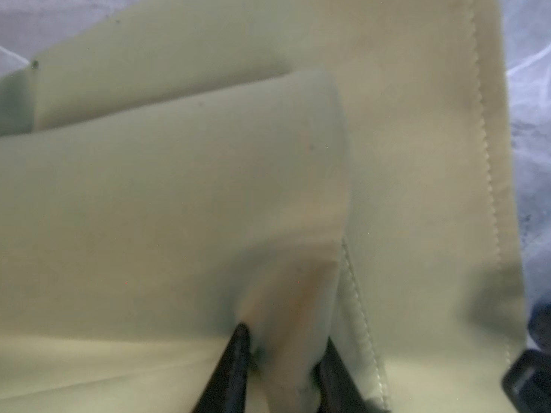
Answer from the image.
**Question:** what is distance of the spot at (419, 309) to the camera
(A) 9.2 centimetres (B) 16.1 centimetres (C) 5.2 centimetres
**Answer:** (A)

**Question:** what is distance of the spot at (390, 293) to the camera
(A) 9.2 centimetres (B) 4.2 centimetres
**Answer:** (A)

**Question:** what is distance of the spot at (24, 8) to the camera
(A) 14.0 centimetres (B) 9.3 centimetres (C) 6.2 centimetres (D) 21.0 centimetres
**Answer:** (B)

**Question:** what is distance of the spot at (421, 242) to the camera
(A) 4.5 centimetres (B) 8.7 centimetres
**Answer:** (B)

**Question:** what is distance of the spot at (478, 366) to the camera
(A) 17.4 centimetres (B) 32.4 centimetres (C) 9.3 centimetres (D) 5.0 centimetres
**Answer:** (C)

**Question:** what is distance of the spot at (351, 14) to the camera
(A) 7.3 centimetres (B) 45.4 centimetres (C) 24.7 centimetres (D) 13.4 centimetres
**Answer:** (A)

